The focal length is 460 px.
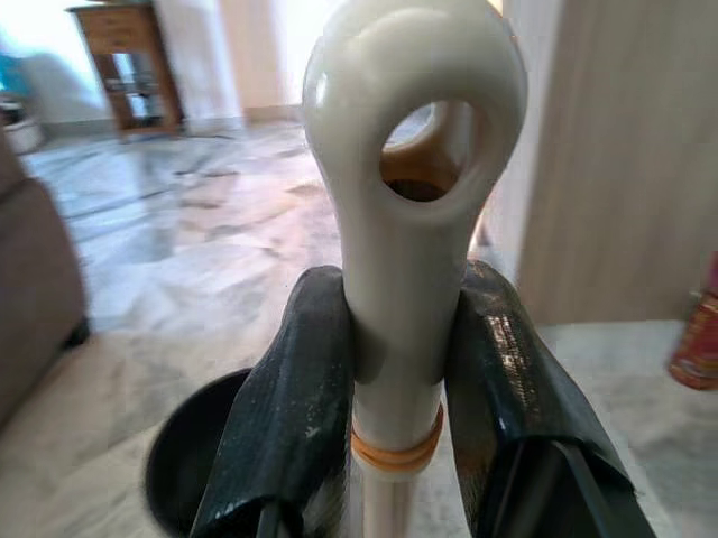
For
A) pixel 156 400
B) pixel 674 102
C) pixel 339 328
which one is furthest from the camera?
pixel 156 400

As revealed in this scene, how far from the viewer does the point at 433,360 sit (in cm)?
8.8

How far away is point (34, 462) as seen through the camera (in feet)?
3.101

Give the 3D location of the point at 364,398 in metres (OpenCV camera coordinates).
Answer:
(0.000, 0.026, 0.093)

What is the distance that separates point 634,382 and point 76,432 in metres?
1.223

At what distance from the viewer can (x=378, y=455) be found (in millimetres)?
106

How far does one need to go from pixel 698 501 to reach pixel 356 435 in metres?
0.985

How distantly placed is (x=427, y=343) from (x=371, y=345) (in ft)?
0.034

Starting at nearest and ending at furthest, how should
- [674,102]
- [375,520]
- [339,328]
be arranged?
[339,328] → [375,520] → [674,102]

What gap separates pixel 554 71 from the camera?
0.827m

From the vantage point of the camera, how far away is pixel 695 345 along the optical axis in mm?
923

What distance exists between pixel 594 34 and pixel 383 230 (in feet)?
3.053

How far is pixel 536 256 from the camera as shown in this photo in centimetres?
103.3

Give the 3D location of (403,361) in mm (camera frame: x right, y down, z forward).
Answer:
(7, 17, 83)

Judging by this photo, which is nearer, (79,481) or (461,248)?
(461,248)

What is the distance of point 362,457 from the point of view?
0.108 m

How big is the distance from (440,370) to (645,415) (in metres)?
1.042

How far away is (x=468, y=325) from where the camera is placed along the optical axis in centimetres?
8.0

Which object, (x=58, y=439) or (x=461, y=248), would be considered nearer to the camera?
(x=461, y=248)

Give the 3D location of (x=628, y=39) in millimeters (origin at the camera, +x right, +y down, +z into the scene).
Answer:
(467, -404, 803)

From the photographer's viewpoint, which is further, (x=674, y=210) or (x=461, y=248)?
(x=674, y=210)

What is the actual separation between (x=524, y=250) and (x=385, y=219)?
1.025 metres

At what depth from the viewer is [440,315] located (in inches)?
3.13
